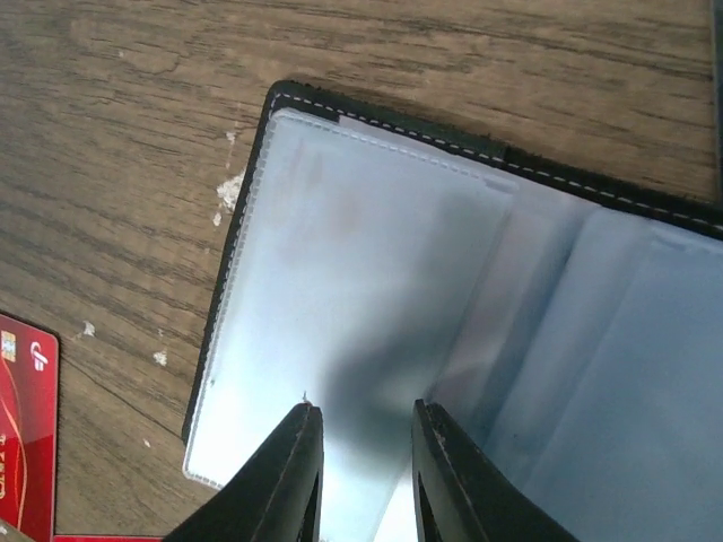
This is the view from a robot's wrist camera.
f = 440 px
Give me the range from the camera to the spot at 437,165. A rough figure will do. 9cm
The spot at 127,162 is how far from the camera? A rough figure will do. 13cm
the spot at 26,138 further from lens than the spot at 624,213
Return a boolean. true
How far is the spot at 32,185 from where the picture was taken? A rough figure will do. 15cm
Say how far the spot at 437,165 is from the spot at 231,510. A rough figure will do. 7cm
Please tell me the depth of the spot at 231,510 as seen from the camera. A rough figure will do. 5cm
If you measured straight from the spot at 32,185 to the spot at 107,376 with a ruler, what would you get? A rough figure will do. 7cm
